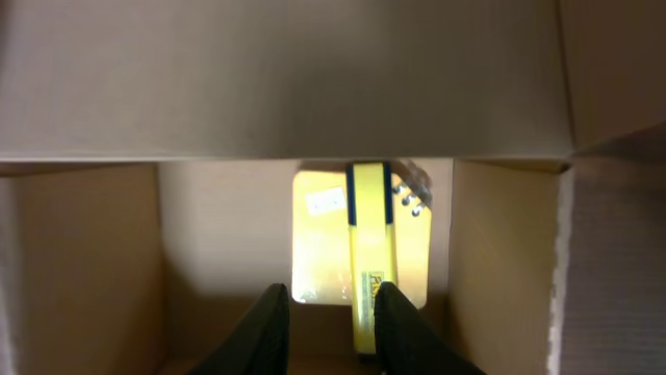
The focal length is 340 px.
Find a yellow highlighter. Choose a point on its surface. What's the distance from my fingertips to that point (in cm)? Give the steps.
Where the fingertips would meet: at (329, 310), depth ~ 9.5 cm
Yellow highlighter: at (368, 176), depth ~ 17.7 cm
Forward = object depth - fingertip depth = 17.7 - 9.5 = 8.2 cm
Right of the fingertips ~ 2.1 cm
Down from the fingertips ~ -4.0 cm
Straight-line distance = sqrt(forward**2 + right**2 + down**2) = sqrt(8.2**2 + 2.1**2 + (-4.0)**2) = 9.4 cm
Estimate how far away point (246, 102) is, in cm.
11.0
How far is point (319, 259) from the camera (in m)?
0.197
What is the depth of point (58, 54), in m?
0.114
